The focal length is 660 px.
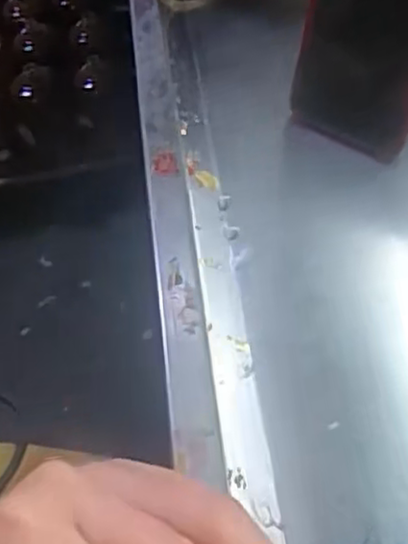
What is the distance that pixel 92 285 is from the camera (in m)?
1.224

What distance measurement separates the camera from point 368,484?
1.009 feet

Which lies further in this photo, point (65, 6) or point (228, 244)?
point (65, 6)

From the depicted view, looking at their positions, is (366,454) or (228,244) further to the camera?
(228,244)

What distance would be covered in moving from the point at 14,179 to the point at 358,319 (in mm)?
1021

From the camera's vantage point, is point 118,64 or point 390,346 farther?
point 118,64

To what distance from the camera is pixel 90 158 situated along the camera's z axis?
1.227 m

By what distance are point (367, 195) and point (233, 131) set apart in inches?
3.96

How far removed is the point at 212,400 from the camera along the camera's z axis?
1.094 ft

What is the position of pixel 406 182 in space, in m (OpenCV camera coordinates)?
(0.122, -0.053, 0.387)

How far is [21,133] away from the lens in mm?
1218

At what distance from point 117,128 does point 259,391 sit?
92.7cm

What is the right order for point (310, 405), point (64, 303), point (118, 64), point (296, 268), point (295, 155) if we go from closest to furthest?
point (310, 405), point (296, 268), point (295, 155), point (118, 64), point (64, 303)

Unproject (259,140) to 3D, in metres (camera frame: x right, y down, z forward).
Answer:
(0.036, -0.085, 0.419)

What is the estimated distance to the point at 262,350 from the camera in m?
0.347

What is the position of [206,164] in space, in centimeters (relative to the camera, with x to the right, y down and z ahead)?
(0.2, -6.9, 41.7)

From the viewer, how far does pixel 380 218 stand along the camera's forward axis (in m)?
0.379

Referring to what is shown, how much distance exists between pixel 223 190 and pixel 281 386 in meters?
0.129

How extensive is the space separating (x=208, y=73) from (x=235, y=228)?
0.146 metres

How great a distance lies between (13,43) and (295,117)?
980 mm

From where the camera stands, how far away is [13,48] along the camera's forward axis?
48.81 inches

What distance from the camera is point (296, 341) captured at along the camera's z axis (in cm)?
34.6

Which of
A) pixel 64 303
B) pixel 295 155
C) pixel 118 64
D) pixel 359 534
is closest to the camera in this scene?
pixel 359 534
